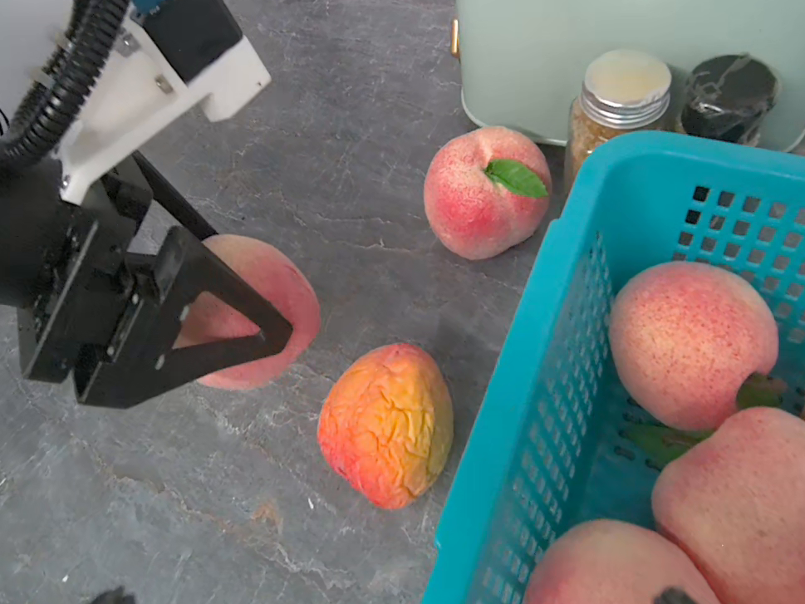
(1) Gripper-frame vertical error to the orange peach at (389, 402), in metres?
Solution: 0.094m down
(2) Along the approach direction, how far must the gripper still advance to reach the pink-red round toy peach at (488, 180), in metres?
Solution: About 0.246m
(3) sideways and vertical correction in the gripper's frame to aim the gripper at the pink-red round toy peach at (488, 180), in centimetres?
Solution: 5.4cm right; 2.8cm down
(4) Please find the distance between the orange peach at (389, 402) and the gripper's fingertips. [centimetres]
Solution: About 17.1cm
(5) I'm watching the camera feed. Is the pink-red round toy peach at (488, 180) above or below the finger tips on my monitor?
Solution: Above
